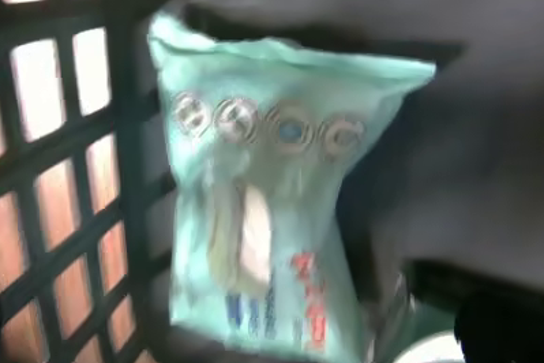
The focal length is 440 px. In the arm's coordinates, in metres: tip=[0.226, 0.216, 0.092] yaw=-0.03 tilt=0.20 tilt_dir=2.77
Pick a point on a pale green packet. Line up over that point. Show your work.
Pale green packet: pixel (280, 109)
Where the gripper would land: (262, 214)
Error right in the picture ≈ 0.004 m
Error up in the picture ≈ 0.031 m
Picture right, in the arm's axes = (cos(yaw), sin(yaw)) = (cos(-0.03), sin(-0.03)) = (1.000, -0.030)
Picture up, in the arm's axes = (-sin(yaw), cos(yaw)) = (0.030, 1.000)
Move = error right × picture right + error up × picture up = 0.004 × (1.000, -0.030) + 0.031 × (0.030, 1.000) = (0.005, 0.031) m
Target = tip + move = (0.226, 0.216) + (0.005, 0.031) = (0.231, 0.247) m
Length of the move = √(0.005² + 0.031²) = 0.031 m
Already lined up (within 0.02 m)? 0.031 ≥ 0.02, so no
